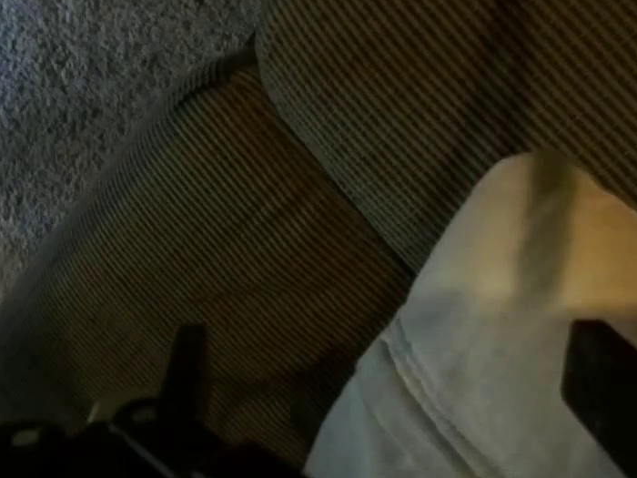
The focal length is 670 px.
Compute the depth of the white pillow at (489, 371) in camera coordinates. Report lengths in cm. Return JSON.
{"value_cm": 22.5}
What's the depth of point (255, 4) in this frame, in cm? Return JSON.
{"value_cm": 89.0}
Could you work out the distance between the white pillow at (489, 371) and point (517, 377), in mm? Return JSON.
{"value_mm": 9}
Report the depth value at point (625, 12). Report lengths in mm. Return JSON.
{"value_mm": 340}
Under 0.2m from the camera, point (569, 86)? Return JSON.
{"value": false}
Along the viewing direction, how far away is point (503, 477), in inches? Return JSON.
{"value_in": 8.6}
